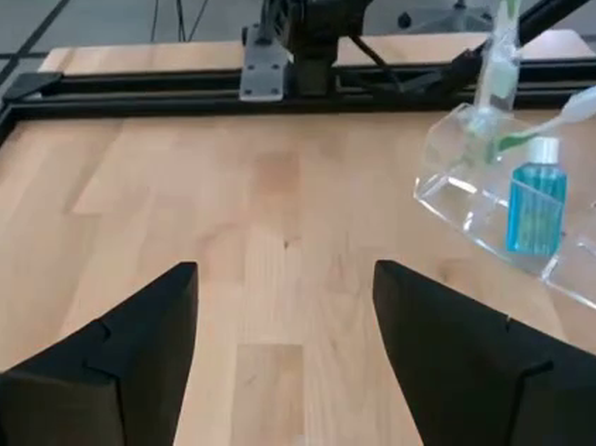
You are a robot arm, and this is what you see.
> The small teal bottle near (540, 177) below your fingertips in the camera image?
no
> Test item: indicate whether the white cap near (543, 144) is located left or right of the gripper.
right
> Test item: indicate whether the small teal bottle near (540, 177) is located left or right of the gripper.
right
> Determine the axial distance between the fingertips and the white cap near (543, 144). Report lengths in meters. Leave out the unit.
0.238
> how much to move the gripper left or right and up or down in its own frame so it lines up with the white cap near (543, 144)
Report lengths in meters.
0.216 to the right, then 0.024 down
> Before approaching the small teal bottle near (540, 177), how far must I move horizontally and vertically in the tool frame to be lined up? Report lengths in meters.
0.210 to the right, then 0.045 down
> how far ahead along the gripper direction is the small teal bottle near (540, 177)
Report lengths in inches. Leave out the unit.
8.8
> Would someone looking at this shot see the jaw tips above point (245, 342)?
yes
